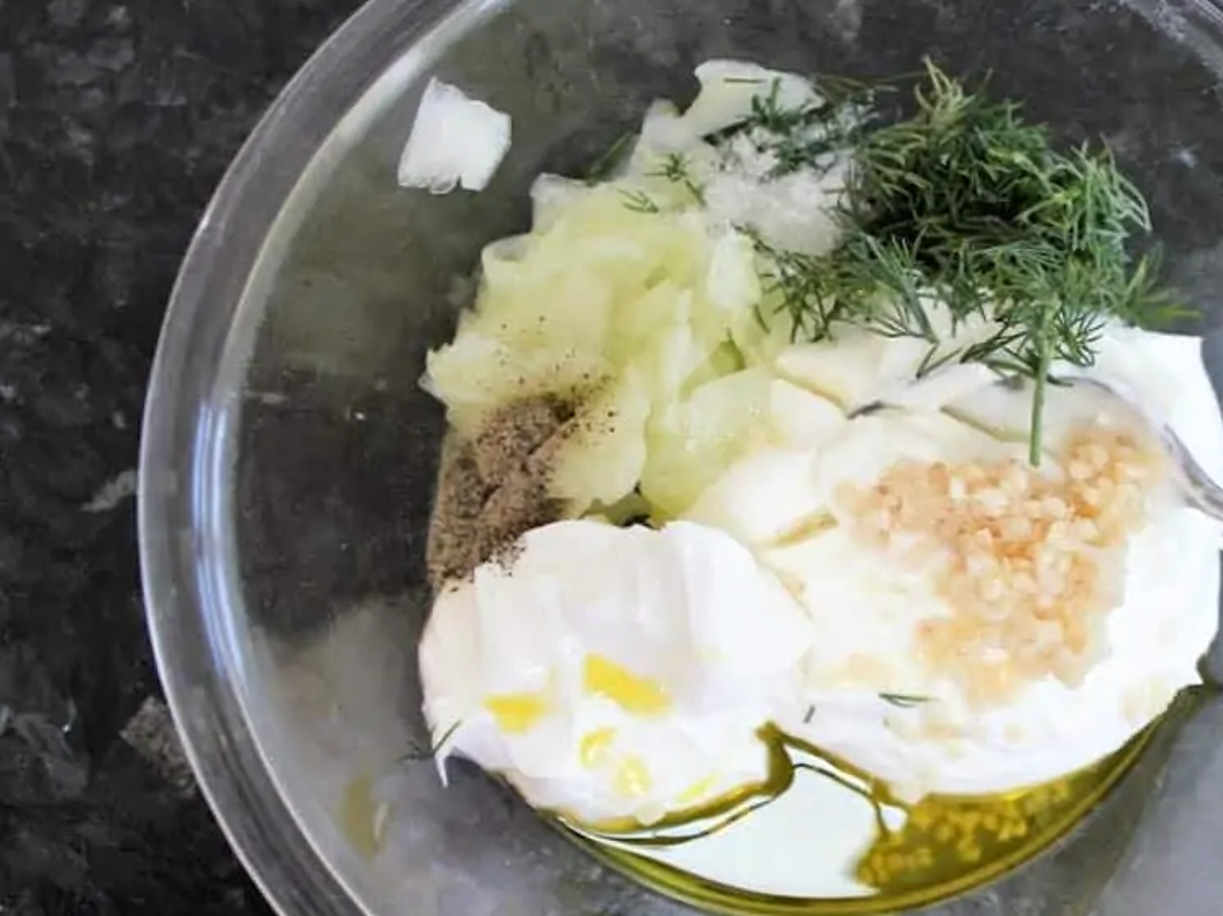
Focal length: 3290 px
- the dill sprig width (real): 0.041 m
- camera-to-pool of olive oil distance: 0.562 m
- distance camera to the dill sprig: 0.541 m
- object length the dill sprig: 0.077 m
